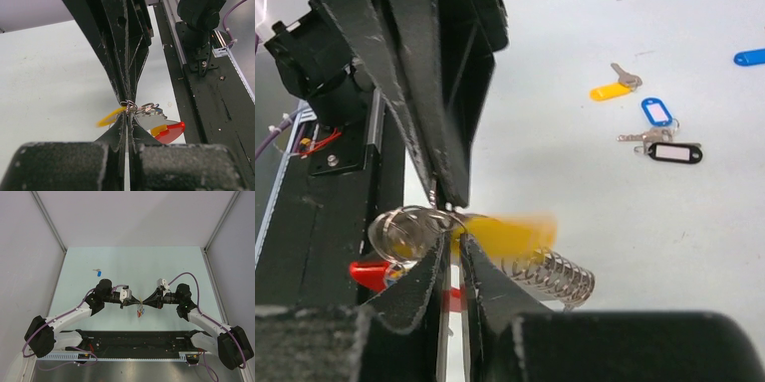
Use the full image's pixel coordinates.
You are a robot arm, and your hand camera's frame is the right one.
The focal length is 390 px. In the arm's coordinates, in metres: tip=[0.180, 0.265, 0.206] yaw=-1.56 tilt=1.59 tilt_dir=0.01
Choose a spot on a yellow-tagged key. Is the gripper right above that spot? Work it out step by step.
Yellow-tagged key: pixel (513, 235)
Where the gripper would land: (505, 380)
Offset right in the image ≈ 0.022 m
Offset up in the image ≈ 0.013 m
Image right, in the arm's axes = (cos(yaw), sin(yaw)) = (cos(-1.56), sin(-1.56)) = (0.011, -1.000)
Image up, in the arm's axes = (-sin(yaw), cos(yaw)) = (1.000, 0.011)
Move = offset right · image right + offset up · image up = 0.022 · (0.011, -1.000) + 0.013 · (1.000, 0.011) = (0.013, -0.022) m
Goal = tip + move = (0.180, 0.265) + (0.013, -0.022) = (0.193, 0.243) m
Length of the move = √(0.013² + (-0.022)²) = 0.026 m
Lined up (within 0.02 m)? 0.026 ≥ 0.02, so no
